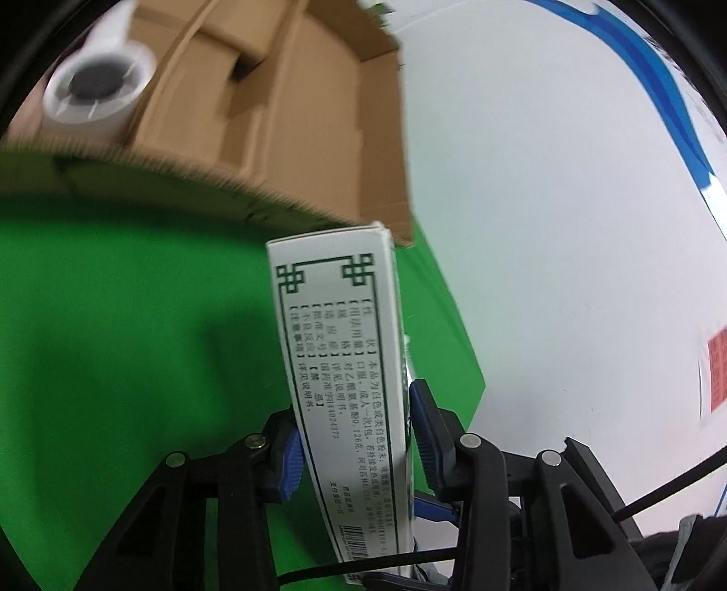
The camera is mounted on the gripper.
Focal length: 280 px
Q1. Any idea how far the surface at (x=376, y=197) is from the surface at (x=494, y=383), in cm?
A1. 59.5

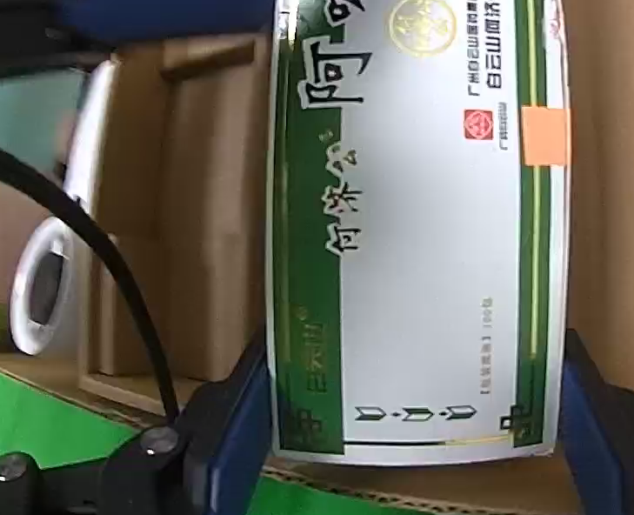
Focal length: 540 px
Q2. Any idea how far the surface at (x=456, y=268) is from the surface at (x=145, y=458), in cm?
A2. 7.0

